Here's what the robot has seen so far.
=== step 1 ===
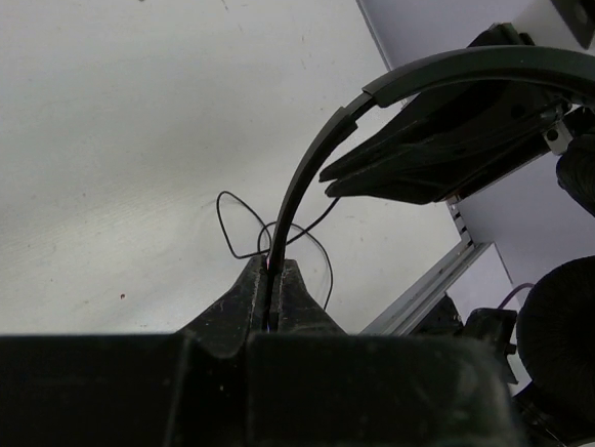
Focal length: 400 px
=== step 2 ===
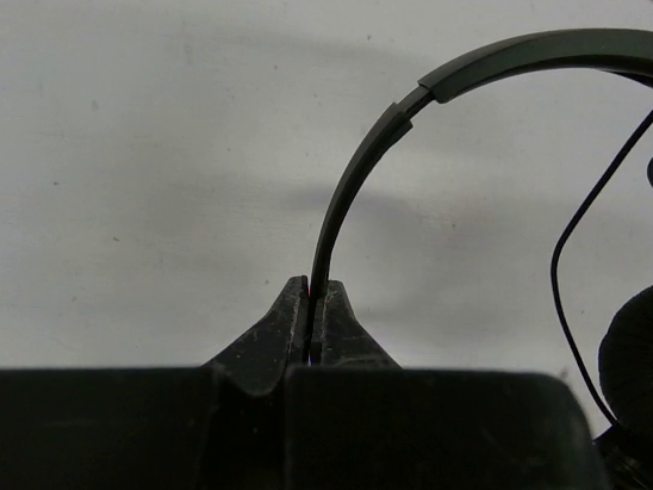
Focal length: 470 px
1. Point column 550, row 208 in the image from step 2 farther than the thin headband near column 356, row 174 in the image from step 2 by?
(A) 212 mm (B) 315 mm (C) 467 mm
A
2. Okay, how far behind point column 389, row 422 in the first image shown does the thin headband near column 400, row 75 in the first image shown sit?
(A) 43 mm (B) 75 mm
B
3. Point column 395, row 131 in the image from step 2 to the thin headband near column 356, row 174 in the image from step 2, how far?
14 mm
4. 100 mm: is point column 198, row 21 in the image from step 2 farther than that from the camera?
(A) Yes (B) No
A
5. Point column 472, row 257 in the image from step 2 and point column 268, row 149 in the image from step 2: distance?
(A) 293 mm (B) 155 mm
B
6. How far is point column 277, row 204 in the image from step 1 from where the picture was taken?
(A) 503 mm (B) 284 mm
A
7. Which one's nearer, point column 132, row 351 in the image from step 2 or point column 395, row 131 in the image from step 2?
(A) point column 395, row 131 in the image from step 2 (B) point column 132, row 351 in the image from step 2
A
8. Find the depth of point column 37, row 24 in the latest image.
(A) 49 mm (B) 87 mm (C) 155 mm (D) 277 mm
D
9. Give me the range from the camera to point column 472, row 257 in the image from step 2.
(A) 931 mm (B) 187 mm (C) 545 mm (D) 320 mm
D
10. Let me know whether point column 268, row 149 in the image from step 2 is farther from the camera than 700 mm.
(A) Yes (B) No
B
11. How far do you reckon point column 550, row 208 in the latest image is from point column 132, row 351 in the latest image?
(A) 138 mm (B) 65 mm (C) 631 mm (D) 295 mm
D
